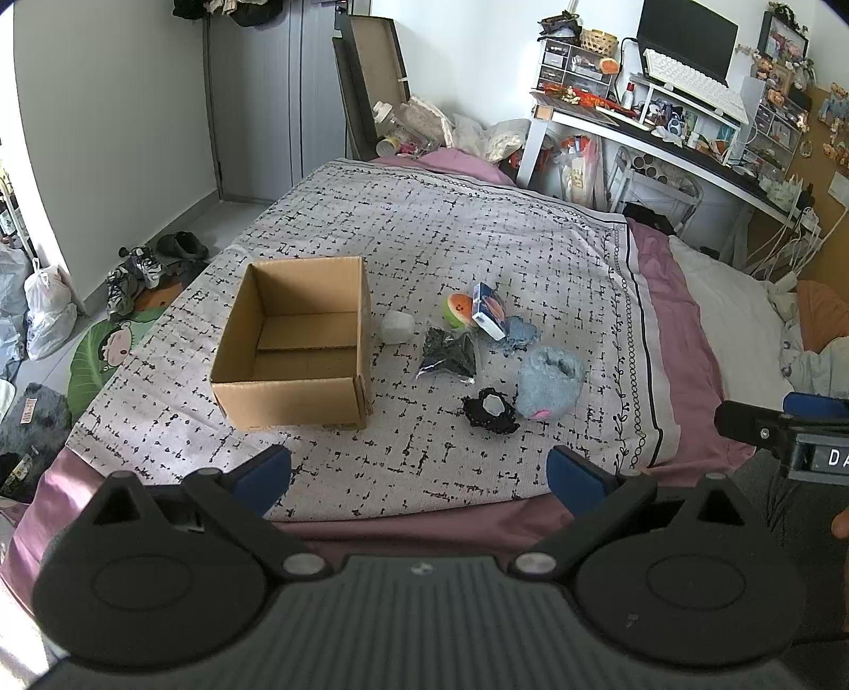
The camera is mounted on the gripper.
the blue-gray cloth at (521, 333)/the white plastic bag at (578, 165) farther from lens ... the white plastic bag
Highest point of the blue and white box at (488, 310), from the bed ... 5.2 centimeters
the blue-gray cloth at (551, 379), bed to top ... 6.8 centimeters
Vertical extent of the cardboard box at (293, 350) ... 8.9 centimeters
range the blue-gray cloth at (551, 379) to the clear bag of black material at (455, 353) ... 11.7 centimeters
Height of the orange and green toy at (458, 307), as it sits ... 3.4 centimeters
